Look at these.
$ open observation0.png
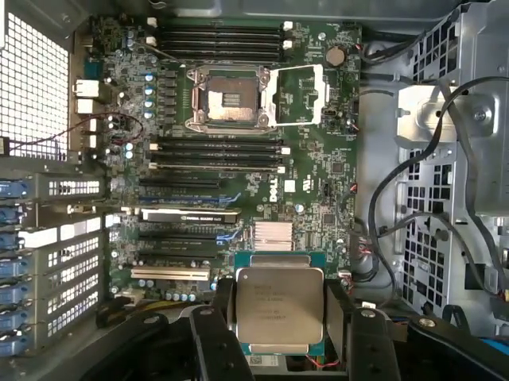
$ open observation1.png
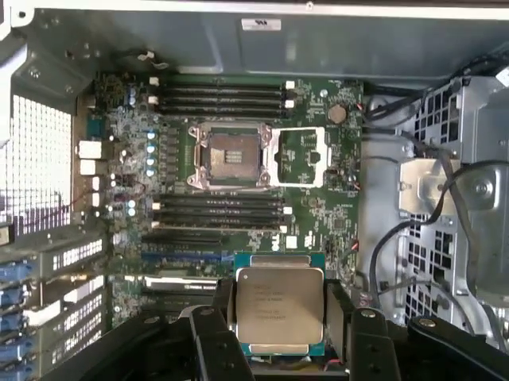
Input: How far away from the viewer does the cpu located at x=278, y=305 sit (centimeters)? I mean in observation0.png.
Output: About 15.4 cm from the camera.
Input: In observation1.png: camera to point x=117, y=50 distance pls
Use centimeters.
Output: 29.6 cm, roughly.
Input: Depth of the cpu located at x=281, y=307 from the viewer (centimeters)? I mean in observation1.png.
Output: 15.3 cm, roughly.
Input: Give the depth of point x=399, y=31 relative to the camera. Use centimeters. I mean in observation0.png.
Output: Roughly 36.8 cm from the viewpoint.
